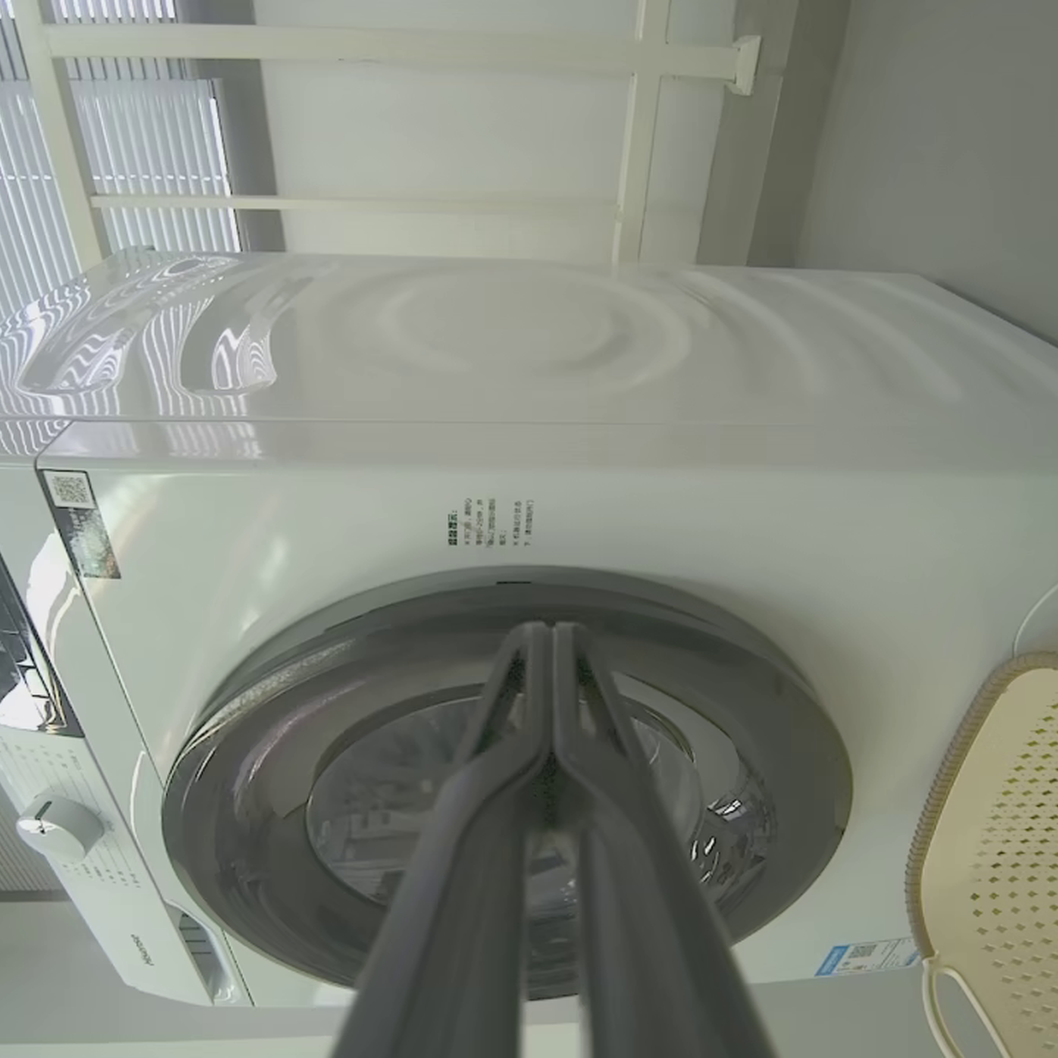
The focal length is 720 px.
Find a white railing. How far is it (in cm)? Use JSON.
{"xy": [639, 56], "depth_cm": 92.8}
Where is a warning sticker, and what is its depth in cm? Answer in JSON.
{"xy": [65, 482], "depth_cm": 35.2}
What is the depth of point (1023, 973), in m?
0.49
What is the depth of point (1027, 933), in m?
0.51
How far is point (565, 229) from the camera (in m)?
1.09
